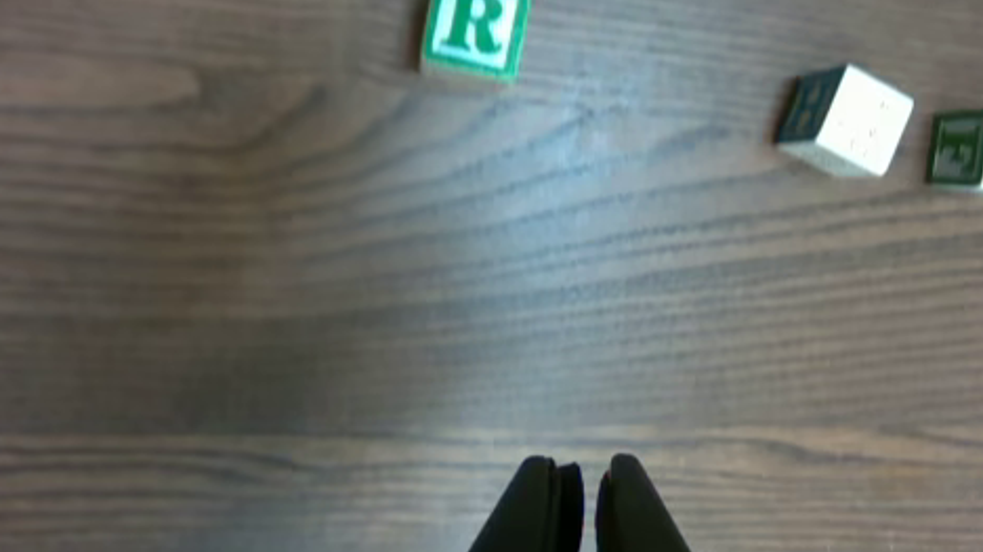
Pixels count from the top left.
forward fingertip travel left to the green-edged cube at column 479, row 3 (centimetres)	14.9
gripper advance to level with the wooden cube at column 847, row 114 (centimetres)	16.5
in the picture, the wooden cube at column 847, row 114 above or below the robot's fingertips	above
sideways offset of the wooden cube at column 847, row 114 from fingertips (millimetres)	right by 100
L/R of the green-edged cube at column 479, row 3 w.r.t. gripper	left
